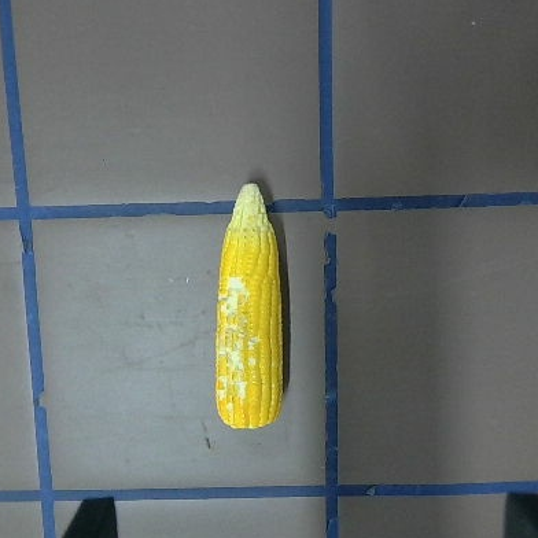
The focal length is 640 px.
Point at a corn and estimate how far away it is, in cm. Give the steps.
Location: (247, 313)
Edges: (249, 184), (249, 427)
Size in pixels = 427 − 184 = 243 px
Physical size ≈ 18.1 cm
Depth = focal length × physical size ÷ size in pixels = 640 × 18.1 ÷ 243 = 47.7 cm
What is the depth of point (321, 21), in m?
0.467
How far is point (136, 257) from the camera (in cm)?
50.7
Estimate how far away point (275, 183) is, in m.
0.494
